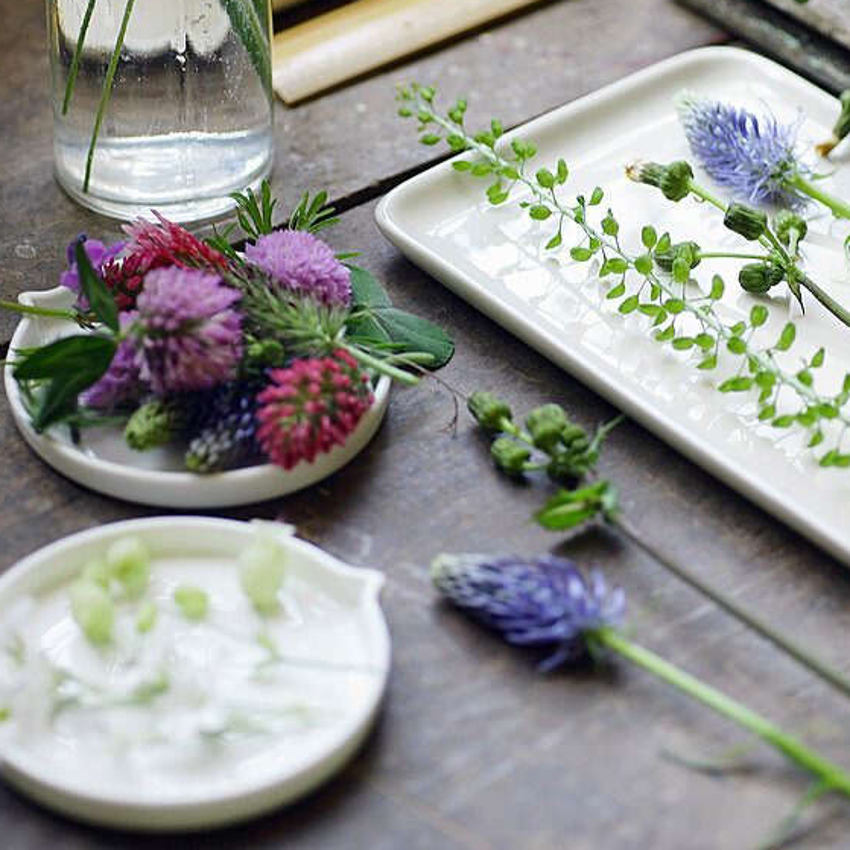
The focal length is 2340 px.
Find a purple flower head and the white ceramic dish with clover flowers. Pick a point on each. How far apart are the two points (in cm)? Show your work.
Purple flower head: at (529, 599), depth: about 47.9 cm
White ceramic dish with clover flowers: at (171, 671), depth: about 46.6 cm
Gap across the image: about 7.3 cm
Depth gap = 47.9 - 46.6 = 1.3 cm
Distance = sqrt(gap across the image^2 + depth gap^2) = sqrt(7.3^2 + 1.3^2) = 7.4 cm
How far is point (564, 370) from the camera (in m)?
0.54
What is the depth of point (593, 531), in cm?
50.9
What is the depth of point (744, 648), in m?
0.49
